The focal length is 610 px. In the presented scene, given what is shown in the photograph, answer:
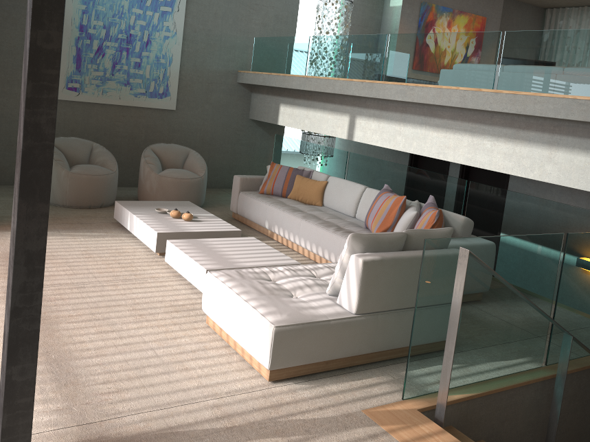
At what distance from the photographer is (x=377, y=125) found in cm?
728

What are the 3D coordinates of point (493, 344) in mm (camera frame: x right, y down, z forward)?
(1304, 809, 4064)

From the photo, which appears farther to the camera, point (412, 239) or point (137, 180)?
point (137, 180)

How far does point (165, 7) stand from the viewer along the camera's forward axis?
8.84m

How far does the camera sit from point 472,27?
454 inches

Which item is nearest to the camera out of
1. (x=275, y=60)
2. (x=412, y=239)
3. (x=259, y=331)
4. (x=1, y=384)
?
(x=1, y=384)

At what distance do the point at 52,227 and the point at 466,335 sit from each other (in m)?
4.56

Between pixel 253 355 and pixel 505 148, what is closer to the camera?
pixel 253 355

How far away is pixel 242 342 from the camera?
3897 millimetres

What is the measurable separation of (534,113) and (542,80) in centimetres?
38

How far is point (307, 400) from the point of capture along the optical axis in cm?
358

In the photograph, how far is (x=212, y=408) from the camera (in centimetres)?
338

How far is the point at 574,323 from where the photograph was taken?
4.53m

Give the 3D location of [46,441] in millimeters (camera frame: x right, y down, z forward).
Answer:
(-1142, 1007, 2946)

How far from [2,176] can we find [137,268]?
393 cm

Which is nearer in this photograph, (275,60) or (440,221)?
(440,221)

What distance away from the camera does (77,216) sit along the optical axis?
23.4 ft

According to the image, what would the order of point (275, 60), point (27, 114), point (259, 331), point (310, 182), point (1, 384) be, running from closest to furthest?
point (27, 114)
point (1, 384)
point (259, 331)
point (310, 182)
point (275, 60)

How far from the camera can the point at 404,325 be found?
4152 mm

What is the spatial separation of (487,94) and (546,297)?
2102 millimetres

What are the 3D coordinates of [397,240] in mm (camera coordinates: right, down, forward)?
(693, 130, 4131)

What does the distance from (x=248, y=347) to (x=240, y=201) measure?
4.03 metres

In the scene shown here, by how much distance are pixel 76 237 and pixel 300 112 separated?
3.77 metres
